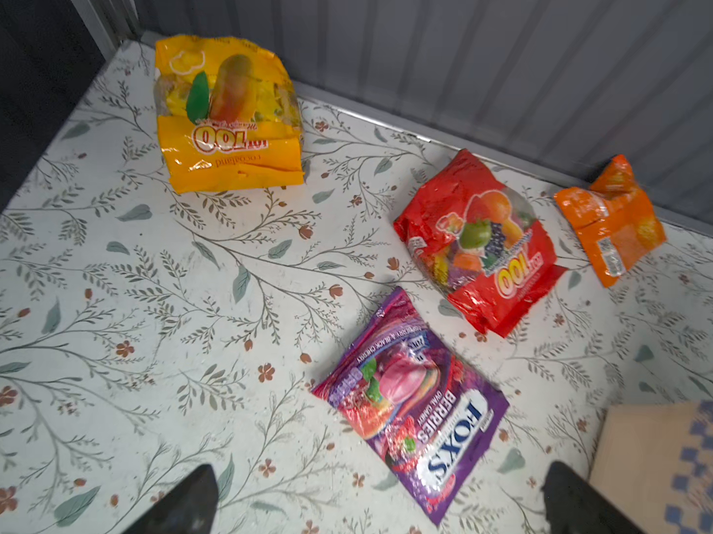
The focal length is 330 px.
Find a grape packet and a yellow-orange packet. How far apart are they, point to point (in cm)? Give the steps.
Grape packet: pixel (426, 411), depth ≈ 31.3 cm
Yellow-orange packet: pixel (224, 90), depth ≈ 34.5 cm
Gap across the image ≈ 36.7 cm
Depth gap = 34.5 - 31.3 = 3.2 cm
Straight-line distance = √(gap across the image² + depth gap²) = √(36.7² + 3.2²) = 36.8 cm
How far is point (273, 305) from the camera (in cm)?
34.5
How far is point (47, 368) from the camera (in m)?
0.289
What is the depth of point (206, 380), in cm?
31.0
